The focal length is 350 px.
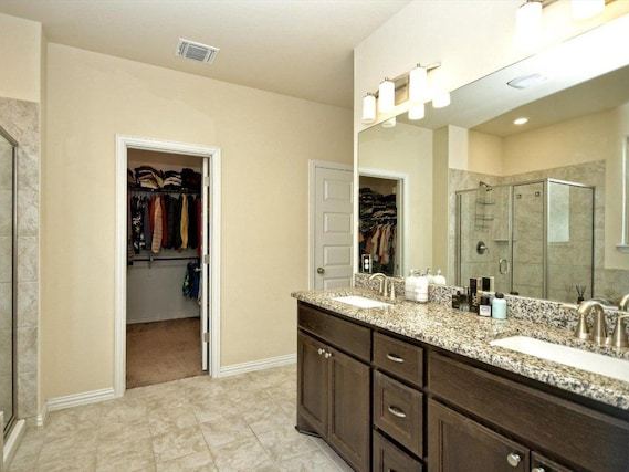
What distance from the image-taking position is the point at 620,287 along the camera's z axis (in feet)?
4.39

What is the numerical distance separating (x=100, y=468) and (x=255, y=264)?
74.7 inches

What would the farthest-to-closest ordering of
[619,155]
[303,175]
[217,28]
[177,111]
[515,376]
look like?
[303,175]
[177,111]
[217,28]
[619,155]
[515,376]

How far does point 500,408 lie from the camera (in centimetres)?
112

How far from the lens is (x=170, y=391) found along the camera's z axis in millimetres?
2851

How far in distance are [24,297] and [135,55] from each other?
1980 mm

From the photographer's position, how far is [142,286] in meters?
5.25

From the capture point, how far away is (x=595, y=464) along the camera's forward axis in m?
0.91

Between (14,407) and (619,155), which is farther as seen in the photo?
(14,407)

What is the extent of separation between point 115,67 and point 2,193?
1328mm

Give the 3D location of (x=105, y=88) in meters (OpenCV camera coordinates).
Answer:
(-1.67, -1.17, 2.74)

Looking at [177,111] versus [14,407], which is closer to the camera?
[14,407]

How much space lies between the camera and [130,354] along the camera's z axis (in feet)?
12.3

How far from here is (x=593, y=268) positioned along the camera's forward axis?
1420 mm

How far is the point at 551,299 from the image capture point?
1542 millimetres

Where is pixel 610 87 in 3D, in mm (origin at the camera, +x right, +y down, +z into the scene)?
(1116, -559, 1383)

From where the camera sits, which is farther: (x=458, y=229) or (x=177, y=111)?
(x=177, y=111)

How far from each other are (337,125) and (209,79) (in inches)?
55.8

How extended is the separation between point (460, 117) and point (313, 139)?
197cm

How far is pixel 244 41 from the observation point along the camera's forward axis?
2.58 metres

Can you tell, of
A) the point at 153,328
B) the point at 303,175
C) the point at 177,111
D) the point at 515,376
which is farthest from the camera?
the point at 153,328

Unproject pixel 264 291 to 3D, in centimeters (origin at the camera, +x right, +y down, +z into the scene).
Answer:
(-49, 54, 344)

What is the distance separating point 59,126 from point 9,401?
75.8 inches
